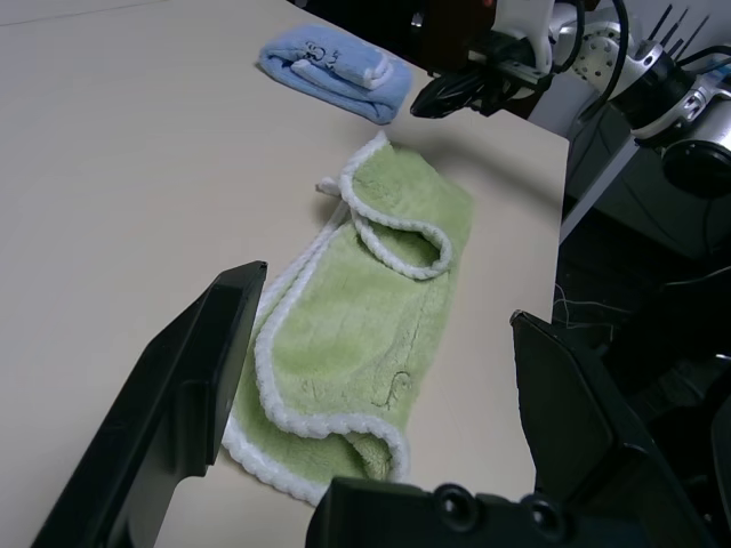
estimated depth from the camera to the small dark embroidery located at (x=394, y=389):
24.2 centimetres
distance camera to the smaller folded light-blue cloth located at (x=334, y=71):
49.8 centimetres
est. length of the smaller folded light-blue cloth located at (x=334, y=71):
16.3 centimetres
